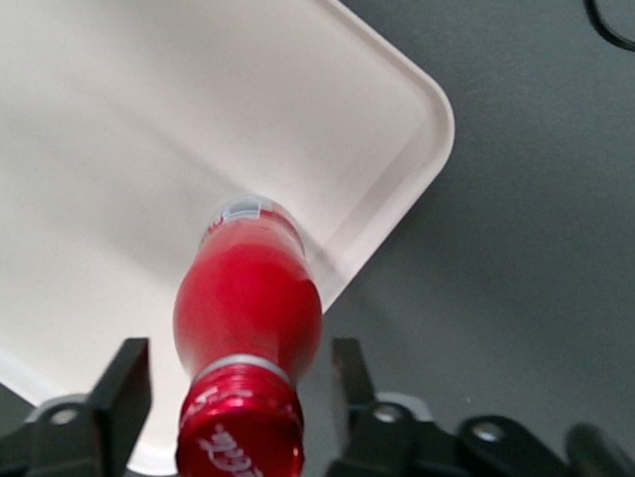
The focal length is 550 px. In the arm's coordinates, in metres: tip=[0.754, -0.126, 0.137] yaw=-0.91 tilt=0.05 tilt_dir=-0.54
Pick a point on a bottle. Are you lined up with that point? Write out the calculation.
Bottle: pixel (247, 311)
Spot straight below the gripper: (233, 364)
Gap right in the image ≈ 0.004 m
Gap up in the image ≈ 0.013 m
Image right, in the arm's axes = (cos(yaw), sin(yaw)) = (cos(-0.91), sin(-0.91)) = (0.614, -0.790)
Image up, in the arm's axes = (-sin(yaw), cos(yaw)) = (0.790, 0.614)
Move = gap right * image right + gap up * image up = 0.004 * (0.614, -0.790) + 0.013 * (0.790, 0.614) = (0.013, 0.005) m
Goal = tip + move = (0.754, -0.126) + (0.013, 0.005) = (0.767, -0.121) m
Length of the move = sqrt(0.013^2 + 0.005^2) = 0.014 m
Lined up (within 0.02 m)? 0.014 < 0.02, so yes
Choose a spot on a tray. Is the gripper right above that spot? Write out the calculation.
Tray: pixel (20, 78)
Spot straight below the gripper: (233, 364)
Gap right in the image ≈ -0.108 m
Gap up in the image ≈ 0.091 m
Image right, in the arm's axes = (cos(yaw), sin(yaw)) = (cos(-0.91), sin(-0.91)) = (0.614, -0.790)
Image up, in the arm's axes = (-sin(yaw), cos(yaw)) = (0.790, 0.614)
Move = gap right * image right + gap up * image up = -0.108 * (0.614, -0.790) + 0.091 * (0.790, 0.614) = (0.006, 0.141) m
Goal = tip + move = (0.754, -0.126) + (0.006, 0.141) = (0.760, 0.015) m
Length of the move = sqrt(0.006^2 + 0.141^2) = 0.141 m
Lined up (within 0.02 m)? 0.141 >= 0.02, so no
